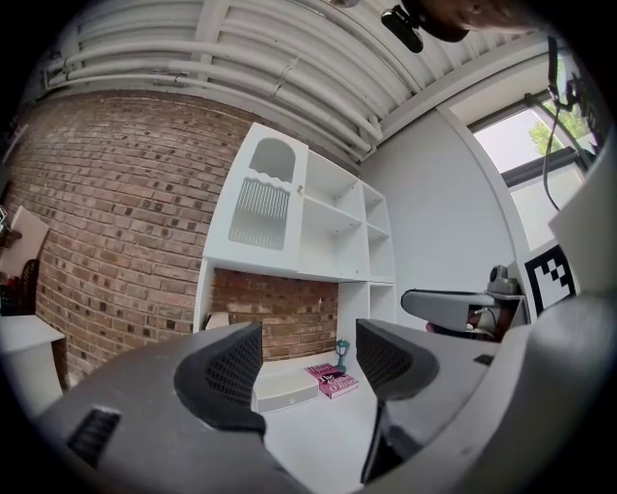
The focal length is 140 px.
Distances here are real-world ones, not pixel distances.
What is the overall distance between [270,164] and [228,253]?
39.2cm

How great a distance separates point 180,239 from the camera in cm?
55.7

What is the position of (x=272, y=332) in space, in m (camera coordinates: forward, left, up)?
(0.683, 0.193, -0.455)

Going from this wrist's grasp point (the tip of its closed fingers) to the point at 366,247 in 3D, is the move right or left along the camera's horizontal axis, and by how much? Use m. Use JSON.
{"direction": "right", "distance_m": 0.303}

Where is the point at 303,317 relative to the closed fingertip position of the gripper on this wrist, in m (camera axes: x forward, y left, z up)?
(0.686, 0.043, -0.369)

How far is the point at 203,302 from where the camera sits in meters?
0.390

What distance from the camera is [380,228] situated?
99.3 cm

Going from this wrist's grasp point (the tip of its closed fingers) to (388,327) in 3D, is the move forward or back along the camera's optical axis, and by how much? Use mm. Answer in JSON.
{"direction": "back", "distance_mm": 37}

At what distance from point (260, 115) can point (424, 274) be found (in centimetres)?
180.6

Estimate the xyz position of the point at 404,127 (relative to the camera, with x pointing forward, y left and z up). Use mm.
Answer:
(1106, -998, 1236)

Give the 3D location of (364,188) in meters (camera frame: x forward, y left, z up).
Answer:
(0.930, -0.385, 0.394)

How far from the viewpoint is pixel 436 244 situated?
79.5 centimetres

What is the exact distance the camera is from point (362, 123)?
0.971 meters

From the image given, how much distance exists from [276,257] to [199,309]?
10.85 inches

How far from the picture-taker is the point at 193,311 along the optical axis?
20.45 inches

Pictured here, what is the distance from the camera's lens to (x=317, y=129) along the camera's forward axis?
3.581 feet

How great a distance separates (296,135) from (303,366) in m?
1.725

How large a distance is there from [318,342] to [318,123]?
171.4 centimetres

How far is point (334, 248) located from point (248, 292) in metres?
0.584

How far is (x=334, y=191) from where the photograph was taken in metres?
1.002

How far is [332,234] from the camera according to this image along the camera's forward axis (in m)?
0.965

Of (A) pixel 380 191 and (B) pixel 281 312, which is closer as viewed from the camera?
(B) pixel 281 312

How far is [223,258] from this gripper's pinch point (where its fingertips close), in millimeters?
371

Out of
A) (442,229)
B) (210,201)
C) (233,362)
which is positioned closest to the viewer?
(233,362)

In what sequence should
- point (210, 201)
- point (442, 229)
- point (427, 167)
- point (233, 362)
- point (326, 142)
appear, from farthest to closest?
point (326, 142)
point (427, 167)
point (442, 229)
point (210, 201)
point (233, 362)

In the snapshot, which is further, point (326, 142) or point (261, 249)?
point (326, 142)

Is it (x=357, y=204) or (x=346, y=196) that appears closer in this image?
(x=357, y=204)
